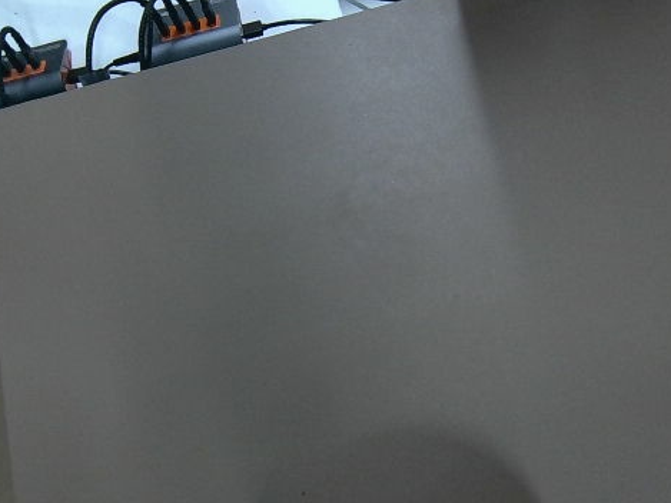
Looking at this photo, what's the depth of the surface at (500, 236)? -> Estimated at 471 millimeters.
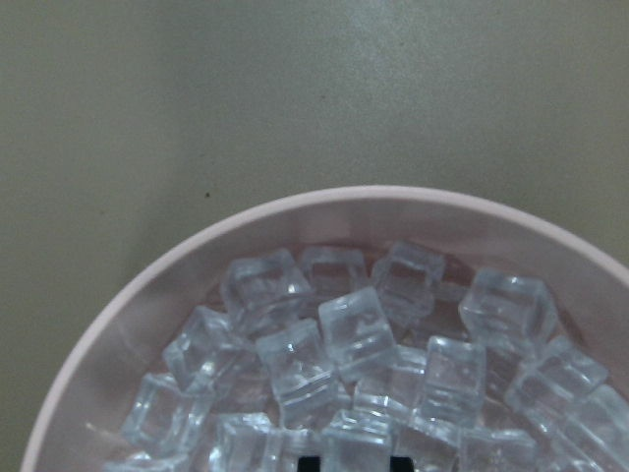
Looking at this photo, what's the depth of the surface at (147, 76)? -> Estimated at 231 millimeters.
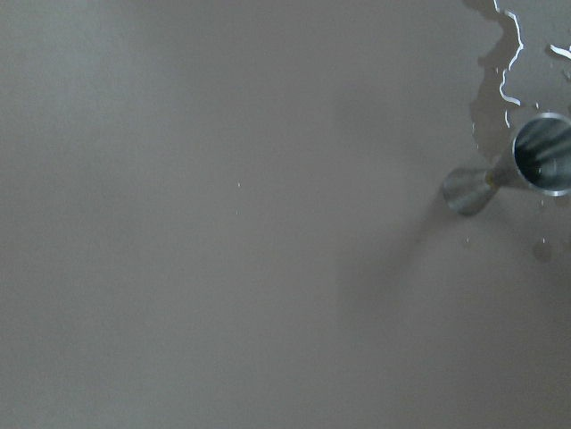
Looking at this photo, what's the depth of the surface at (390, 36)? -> Estimated at 358 millimeters.
